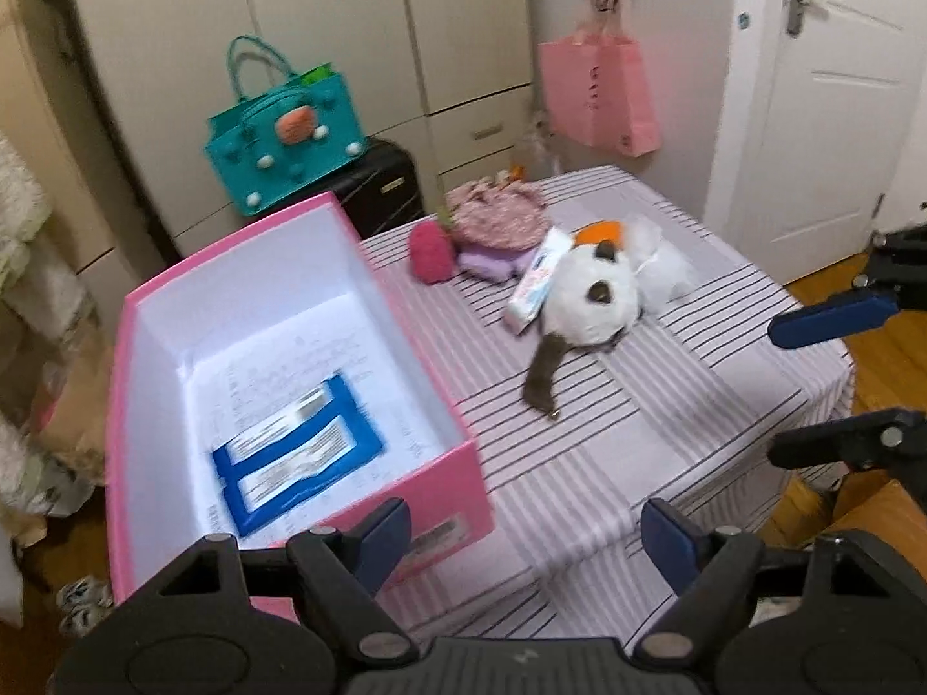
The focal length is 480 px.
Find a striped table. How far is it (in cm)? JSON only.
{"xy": [582, 467], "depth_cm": 31.7}
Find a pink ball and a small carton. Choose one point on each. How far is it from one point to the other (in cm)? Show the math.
Pink ball: pixel (431, 252), depth ≈ 40.9 cm
Small carton: pixel (540, 280), depth ≈ 36.0 cm
Difference in the image plane ≈ 10.1 cm
Depth difference = 40.9 - 36.0 = 4.9 cm
Total distance = √(difference in the image plane² + depth difference²) = √(10.1² + 4.9²) = 11.2 cm
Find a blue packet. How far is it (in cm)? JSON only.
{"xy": [298, 457], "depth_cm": 31.0}
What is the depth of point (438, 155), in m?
1.188
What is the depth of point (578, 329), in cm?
34.7
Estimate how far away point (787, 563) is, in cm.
9.1
